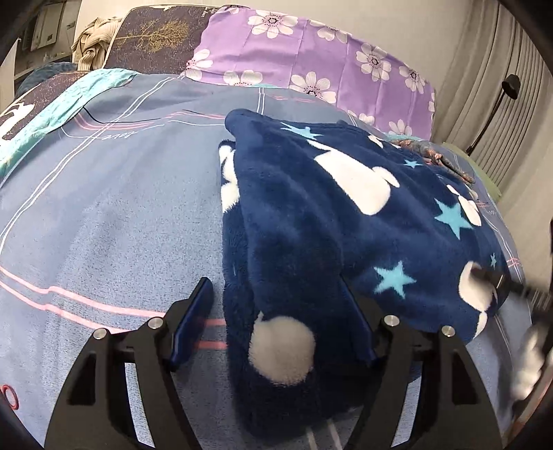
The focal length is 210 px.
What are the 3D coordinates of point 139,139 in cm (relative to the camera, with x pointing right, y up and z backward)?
(-18.9, 12.0, -23.8)

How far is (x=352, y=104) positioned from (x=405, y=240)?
1.030 meters

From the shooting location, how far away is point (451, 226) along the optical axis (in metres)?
0.159

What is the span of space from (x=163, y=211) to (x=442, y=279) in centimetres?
21.4

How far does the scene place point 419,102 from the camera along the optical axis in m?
0.936

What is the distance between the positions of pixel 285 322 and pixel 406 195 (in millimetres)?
150

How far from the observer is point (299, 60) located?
2.567 ft

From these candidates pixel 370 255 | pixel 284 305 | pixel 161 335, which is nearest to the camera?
pixel 161 335

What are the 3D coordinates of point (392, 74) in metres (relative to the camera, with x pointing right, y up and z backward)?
(0.687, 0.879, -0.862)

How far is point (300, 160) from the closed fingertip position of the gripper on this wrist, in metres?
0.081

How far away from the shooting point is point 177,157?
0.669 ft

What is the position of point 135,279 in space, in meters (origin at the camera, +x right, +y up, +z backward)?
(-0.085, -0.033, -0.108)

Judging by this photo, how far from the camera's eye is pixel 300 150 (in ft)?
0.473

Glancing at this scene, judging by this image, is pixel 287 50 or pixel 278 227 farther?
pixel 287 50

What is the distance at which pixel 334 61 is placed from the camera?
806mm

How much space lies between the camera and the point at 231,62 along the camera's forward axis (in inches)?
28.90

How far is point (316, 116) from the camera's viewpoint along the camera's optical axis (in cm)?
55.3

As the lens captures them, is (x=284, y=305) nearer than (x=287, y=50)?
Yes

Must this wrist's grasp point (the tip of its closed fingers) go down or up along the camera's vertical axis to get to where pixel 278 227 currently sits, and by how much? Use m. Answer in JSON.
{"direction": "up", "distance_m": 0.034}

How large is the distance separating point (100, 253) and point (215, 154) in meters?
0.157

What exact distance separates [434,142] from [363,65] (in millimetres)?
803

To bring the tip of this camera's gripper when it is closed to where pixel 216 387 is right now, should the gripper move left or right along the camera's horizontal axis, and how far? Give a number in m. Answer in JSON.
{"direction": "left", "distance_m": 0.029}

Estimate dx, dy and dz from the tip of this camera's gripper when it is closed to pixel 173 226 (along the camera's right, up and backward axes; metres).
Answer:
(-0.072, 0.034, -0.011)

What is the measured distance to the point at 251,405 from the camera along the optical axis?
7.5 cm

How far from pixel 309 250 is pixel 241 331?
0.177 feet

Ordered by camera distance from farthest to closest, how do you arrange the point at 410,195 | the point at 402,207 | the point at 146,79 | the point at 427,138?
the point at 427,138
the point at 146,79
the point at 410,195
the point at 402,207

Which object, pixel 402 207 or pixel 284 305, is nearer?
pixel 284 305
